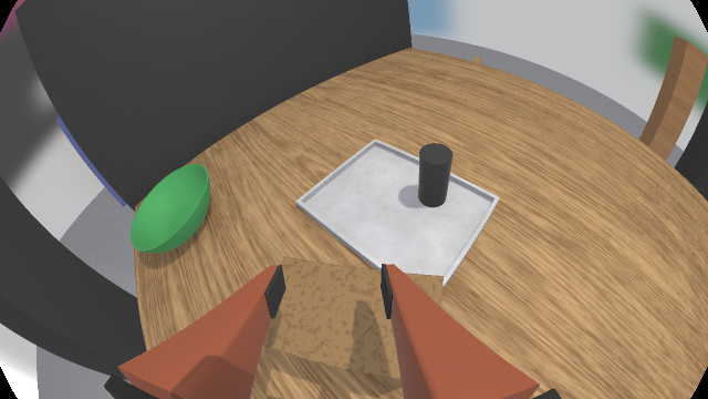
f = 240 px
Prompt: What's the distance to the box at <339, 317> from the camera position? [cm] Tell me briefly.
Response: Around 13.1 centimeters.

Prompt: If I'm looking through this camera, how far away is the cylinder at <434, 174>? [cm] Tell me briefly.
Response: Depth: 24.2 centimeters.

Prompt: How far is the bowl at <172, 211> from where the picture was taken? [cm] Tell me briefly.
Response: 36.2 centimeters.

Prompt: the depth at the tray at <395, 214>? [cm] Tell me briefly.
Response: Close to 28.5 centimeters.

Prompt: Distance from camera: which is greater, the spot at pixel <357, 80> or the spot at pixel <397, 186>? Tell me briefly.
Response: The spot at pixel <357, 80> is further.

